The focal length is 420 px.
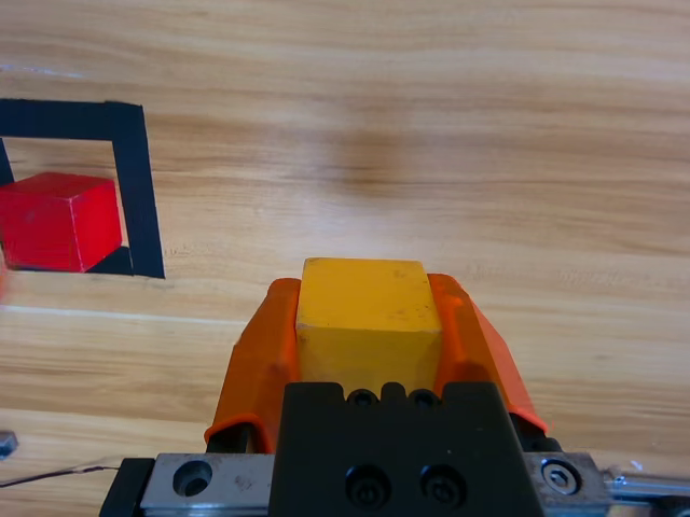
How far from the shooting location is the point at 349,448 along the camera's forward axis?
7.0 cm

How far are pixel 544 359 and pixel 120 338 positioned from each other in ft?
0.934

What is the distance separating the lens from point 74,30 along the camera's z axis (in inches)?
8.17

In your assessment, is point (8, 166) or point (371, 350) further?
point (8, 166)

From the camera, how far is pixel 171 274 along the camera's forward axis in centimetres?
26.2

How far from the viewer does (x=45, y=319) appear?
0.281 meters

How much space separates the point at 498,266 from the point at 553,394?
10.9cm

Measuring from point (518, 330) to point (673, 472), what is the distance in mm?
183

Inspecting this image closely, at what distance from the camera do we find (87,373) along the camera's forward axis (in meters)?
0.298

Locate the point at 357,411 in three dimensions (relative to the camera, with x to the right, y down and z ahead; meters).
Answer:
(0.002, 0.026, 0.076)

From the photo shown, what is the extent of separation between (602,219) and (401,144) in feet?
0.399

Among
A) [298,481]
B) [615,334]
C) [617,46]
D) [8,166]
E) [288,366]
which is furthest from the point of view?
[615,334]

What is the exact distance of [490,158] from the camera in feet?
0.739

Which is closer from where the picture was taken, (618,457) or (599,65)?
(599,65)

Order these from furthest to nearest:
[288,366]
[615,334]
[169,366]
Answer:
[169,366] > [615,334] > [288,366]

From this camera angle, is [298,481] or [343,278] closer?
[298,481]

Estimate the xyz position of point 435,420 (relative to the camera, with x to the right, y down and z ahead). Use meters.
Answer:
(0.016, 0.027, 0.075)

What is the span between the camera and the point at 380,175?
0.759ft

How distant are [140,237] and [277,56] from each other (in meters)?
0.132

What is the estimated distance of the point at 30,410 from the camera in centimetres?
31.6

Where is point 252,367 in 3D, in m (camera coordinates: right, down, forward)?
(-0.022, 0.024, 0.100)

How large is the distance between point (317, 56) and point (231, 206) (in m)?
0.093

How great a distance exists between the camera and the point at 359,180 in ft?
0.765
